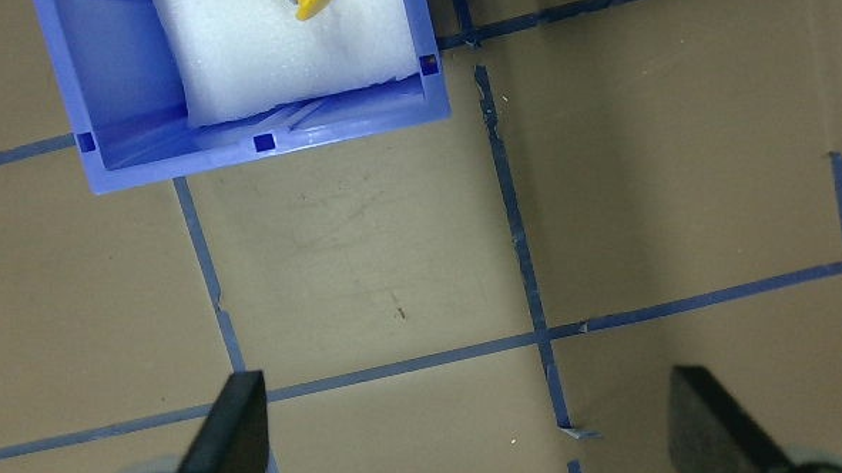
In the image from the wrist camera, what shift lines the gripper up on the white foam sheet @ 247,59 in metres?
left: 0.128 metres / up: 0.085 metres
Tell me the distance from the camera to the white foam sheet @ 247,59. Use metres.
0.454 metres
